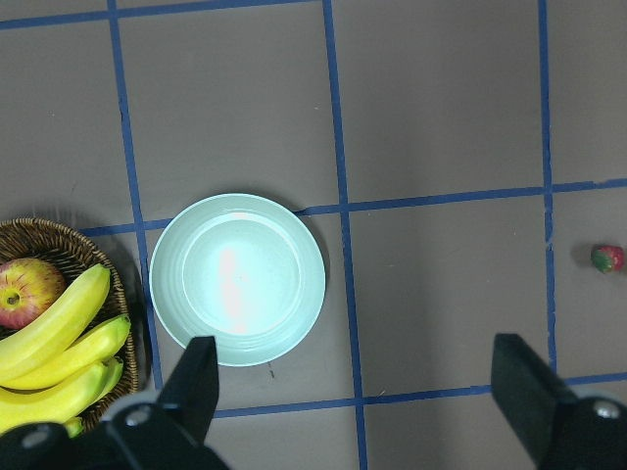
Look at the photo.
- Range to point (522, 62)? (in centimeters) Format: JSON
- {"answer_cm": 51.9}
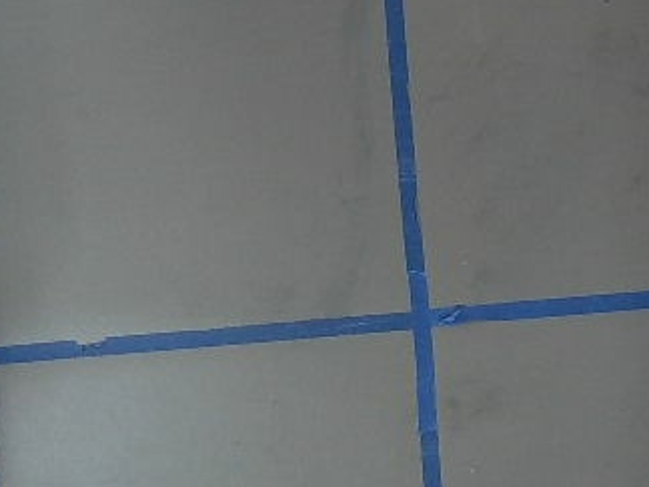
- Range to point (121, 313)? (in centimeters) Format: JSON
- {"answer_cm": 51.1}
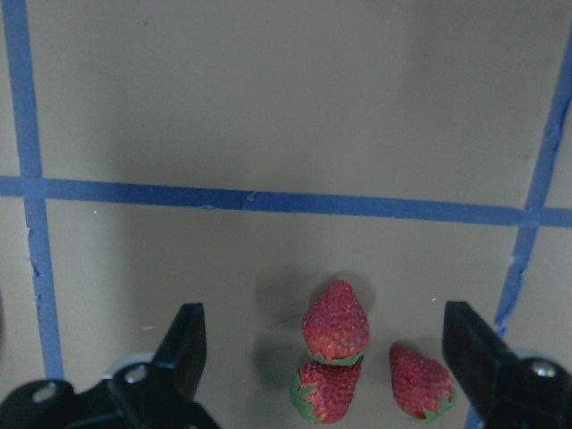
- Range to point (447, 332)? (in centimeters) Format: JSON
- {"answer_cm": 14.2}
